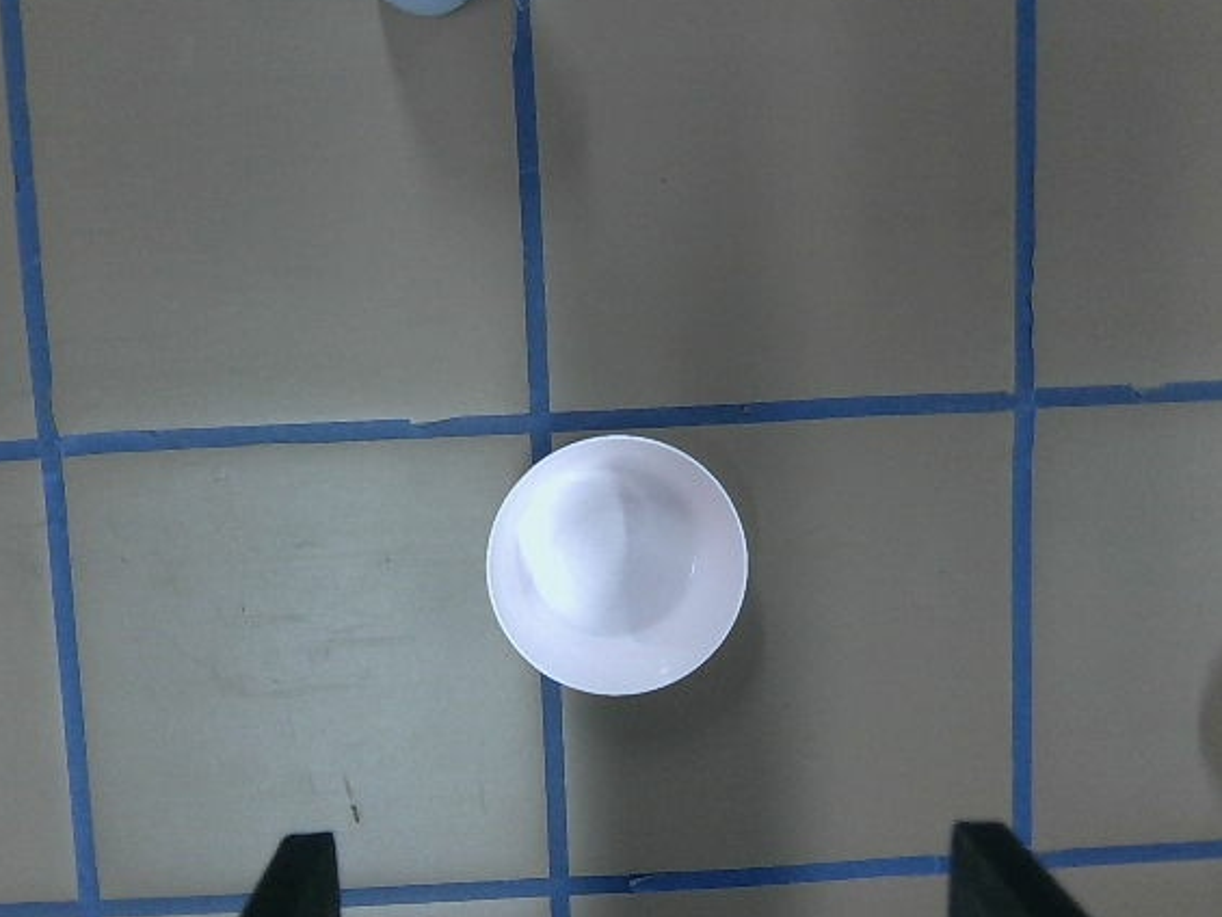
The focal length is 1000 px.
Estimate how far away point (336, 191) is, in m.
0.482
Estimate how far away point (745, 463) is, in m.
0.498
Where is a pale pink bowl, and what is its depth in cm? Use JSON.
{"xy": [617, 565], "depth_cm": 50.0}
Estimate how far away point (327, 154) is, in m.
0.480
